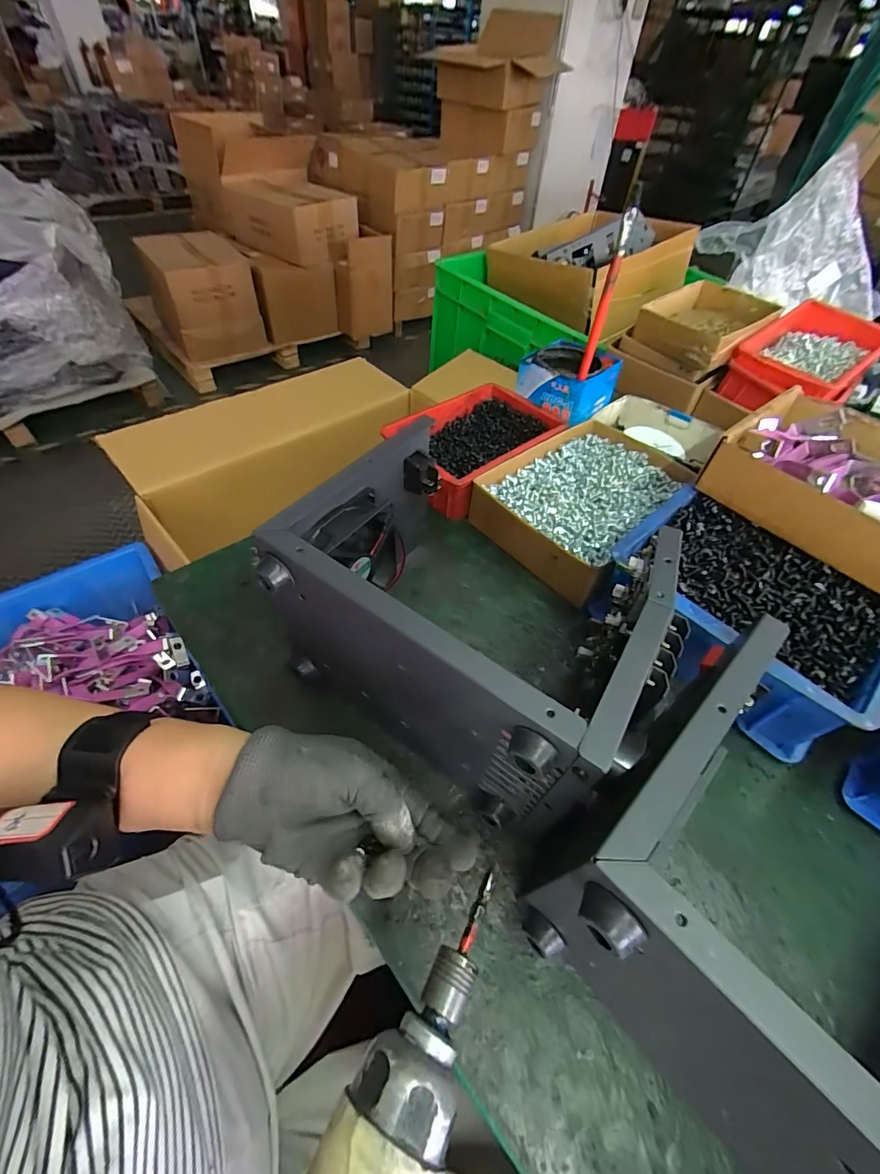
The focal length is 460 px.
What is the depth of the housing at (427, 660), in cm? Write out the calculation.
Edge pixels: (256, 529), (636, 703)
True size ≈ 30.5 cm
Size in pixels = sqrt((636 - 256)^2 + (703 - 529)^2) = 418 px
Distance from the camera = focal length * true size / size in pixels = 460 * 30.5 / 418 = 33.6 cm
